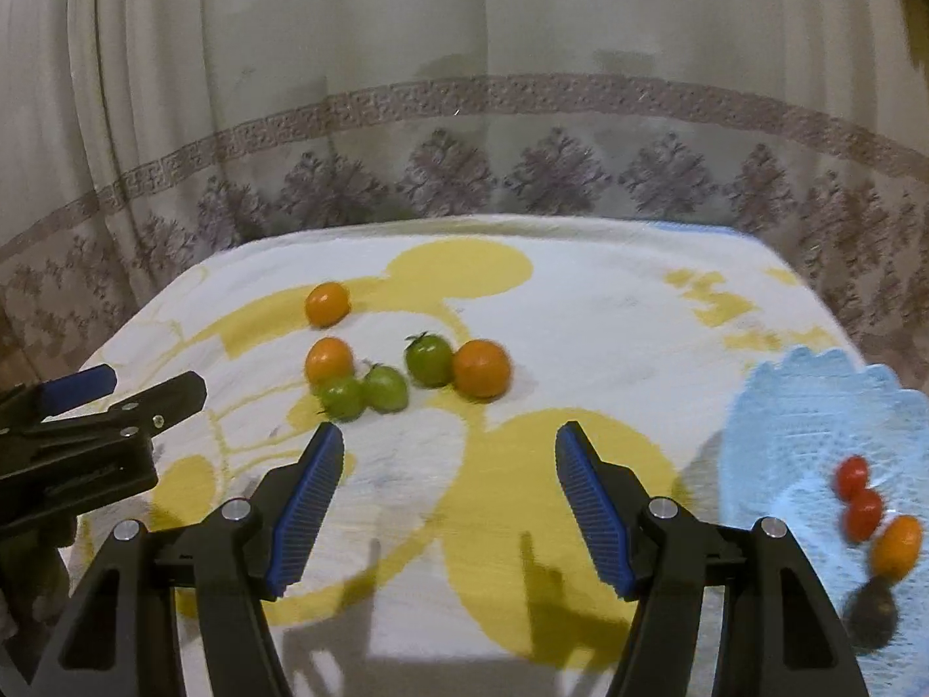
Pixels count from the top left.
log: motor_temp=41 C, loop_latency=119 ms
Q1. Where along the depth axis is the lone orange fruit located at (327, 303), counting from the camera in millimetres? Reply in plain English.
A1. It's 341 mm away.

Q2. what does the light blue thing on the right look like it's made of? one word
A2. plastic

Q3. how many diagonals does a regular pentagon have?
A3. five diagonals

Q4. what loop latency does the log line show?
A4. the log line shows a loop latency of 119 ms.

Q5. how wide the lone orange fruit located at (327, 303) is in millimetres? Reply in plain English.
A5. About 42 mm.

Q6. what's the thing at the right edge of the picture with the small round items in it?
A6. it's a light blue basket with a scalloped rim.

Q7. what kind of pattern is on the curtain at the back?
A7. it has a row of purplish floral shapes below a decorative band.

